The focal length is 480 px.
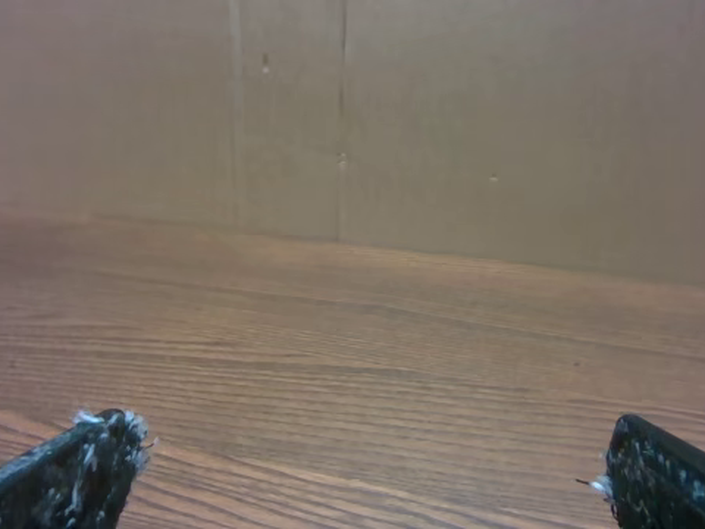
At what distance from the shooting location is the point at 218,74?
60.8 centimetres

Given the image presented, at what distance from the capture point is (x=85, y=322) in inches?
18.44

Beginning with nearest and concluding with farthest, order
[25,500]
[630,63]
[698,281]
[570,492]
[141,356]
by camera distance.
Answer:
[25,500], [570,492], [141,356], [630,63], [698,281]

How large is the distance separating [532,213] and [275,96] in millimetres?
354

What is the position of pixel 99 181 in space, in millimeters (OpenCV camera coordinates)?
(-368, -121, 711)

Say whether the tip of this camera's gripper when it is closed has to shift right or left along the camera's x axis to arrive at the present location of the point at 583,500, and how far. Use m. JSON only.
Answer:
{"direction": "right", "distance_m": 0.141}

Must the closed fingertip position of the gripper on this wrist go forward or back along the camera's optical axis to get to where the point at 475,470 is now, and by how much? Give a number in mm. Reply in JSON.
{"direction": "forward", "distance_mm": 217}

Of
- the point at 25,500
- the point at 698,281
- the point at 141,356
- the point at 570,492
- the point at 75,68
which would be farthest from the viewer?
the point at 75,68

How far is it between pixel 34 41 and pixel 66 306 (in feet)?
1.291

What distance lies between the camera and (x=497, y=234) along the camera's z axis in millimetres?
603

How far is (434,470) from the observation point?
0.312 meters

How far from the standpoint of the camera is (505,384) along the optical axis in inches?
15.42

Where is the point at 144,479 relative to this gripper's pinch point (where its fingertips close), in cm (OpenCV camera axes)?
(-13.5, 10.1, 21.1)

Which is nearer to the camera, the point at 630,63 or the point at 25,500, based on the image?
the point at 25,500

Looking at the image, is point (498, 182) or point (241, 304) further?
point (498, 182)

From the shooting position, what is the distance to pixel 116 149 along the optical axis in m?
0.684

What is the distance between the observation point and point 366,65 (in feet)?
1.845

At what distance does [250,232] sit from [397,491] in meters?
0.464

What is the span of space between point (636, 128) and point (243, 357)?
1.611ft

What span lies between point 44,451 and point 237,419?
0.293 m

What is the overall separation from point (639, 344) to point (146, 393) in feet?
1.459

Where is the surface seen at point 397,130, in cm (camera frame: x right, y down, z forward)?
(5.6, -16.5, 58.3)

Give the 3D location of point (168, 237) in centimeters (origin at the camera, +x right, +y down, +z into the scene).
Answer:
(-25.0, -3.7, 66.3)

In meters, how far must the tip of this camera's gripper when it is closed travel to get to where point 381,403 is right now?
0.286

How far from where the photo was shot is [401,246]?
2.097 feet

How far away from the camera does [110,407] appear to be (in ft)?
1.196

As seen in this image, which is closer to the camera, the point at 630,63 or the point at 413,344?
the point at 413,344
